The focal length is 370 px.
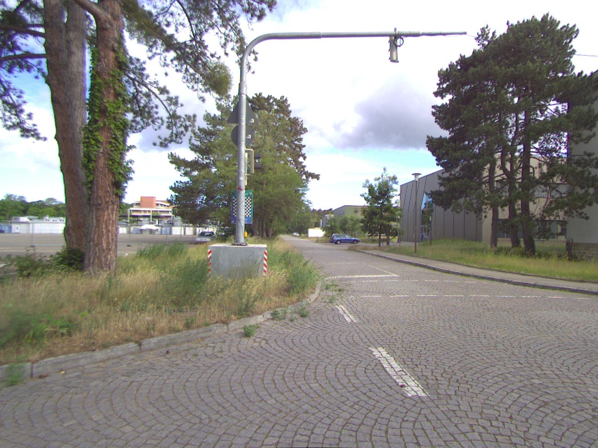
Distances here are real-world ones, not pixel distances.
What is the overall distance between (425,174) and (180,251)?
4877 cm

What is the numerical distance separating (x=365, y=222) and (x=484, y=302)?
96.7ft

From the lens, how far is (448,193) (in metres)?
26.0

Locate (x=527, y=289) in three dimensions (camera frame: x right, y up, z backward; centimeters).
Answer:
(658, -181, -1026)

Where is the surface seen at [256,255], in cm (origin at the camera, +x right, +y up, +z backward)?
(-102, -74, -901)

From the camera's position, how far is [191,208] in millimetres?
45192

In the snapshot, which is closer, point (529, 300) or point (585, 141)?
point (529, 300)

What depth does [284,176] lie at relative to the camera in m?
39.0

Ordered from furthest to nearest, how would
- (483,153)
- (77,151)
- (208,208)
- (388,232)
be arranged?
(208,208), (388,232), (483,153), (77,151)

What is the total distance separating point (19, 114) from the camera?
44.0 ft

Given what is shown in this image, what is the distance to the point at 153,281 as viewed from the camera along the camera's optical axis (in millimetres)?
7872

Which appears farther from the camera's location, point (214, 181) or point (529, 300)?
point (214, 181)

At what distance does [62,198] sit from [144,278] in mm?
3349

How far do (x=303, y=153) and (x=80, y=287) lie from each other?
45.1 m

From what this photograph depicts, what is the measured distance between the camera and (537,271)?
13714 millimetres

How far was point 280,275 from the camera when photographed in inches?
331

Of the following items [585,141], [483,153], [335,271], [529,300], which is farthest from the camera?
[585,141]

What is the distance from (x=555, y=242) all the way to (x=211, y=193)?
3664cm

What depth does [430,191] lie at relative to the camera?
3016 cm

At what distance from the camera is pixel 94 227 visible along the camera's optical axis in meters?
8.77

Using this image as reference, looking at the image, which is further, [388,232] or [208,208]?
[208,208]

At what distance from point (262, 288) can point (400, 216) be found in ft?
103

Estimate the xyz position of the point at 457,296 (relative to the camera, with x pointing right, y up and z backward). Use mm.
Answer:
(3813, -1689, -8650)
